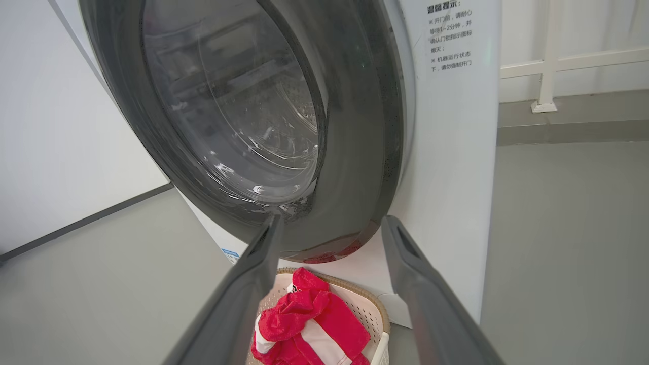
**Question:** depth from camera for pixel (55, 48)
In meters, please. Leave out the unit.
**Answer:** 1.185

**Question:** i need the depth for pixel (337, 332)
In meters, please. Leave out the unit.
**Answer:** 0.442

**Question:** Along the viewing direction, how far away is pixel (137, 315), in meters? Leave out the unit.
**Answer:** 0.778

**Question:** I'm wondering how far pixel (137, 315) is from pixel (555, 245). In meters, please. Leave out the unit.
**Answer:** 1.186

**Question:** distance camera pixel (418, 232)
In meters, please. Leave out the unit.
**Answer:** 0.322

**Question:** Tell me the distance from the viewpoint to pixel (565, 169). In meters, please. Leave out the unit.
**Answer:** 0.752

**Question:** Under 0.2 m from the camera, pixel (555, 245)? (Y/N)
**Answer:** N.

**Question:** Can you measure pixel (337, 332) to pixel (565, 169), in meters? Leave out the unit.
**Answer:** 0.865

